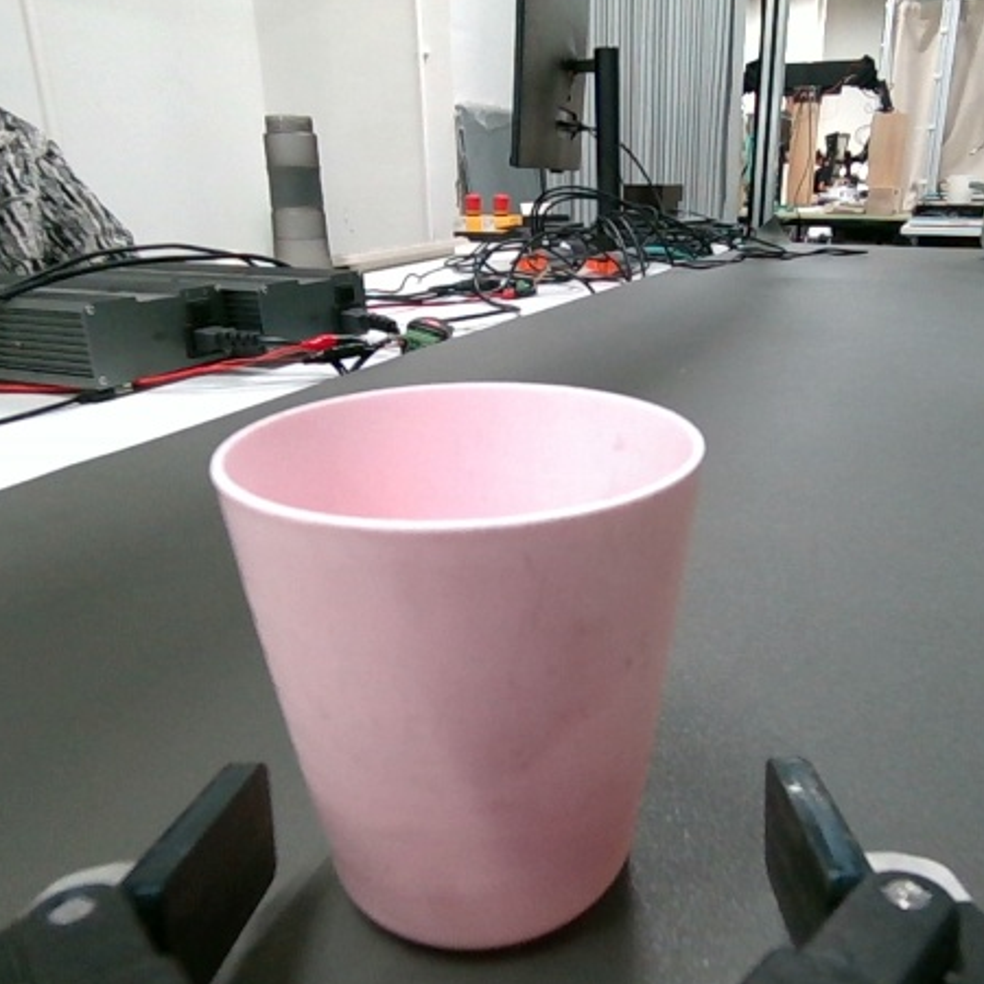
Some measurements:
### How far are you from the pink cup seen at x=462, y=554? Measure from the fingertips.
The fingertips are 0.082 m from the pink cup seen at x=462, y=554.

